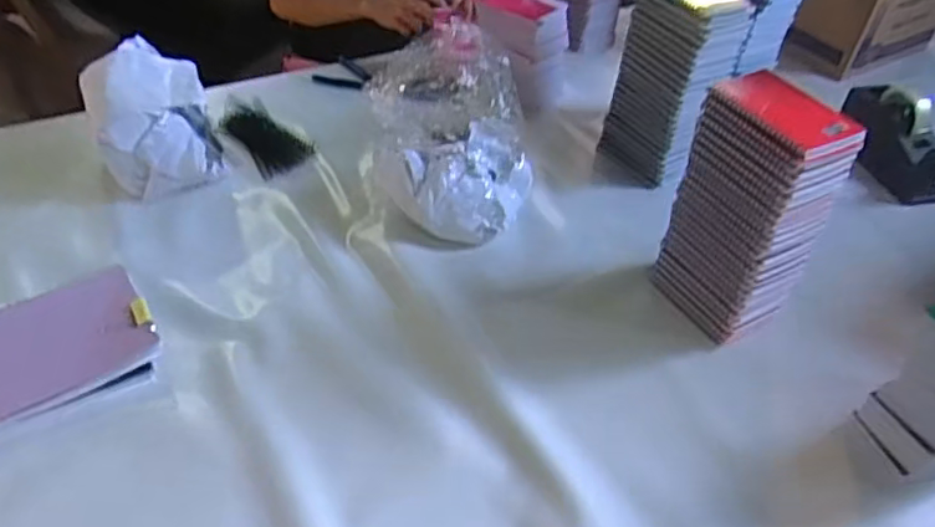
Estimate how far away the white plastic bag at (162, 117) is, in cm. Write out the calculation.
Opposite edges: (125, 39), (176, 193)
Real span ≈ 22.5 cm
Span in pixels = √((176 − 125)² + (193 − 39)²) = 162 px
Focal length ≈ 710 px
Distance from the camera = focal length × real span ÷ span in pixels = 710 × 22.5 ÷ 162 = 98.6 cm
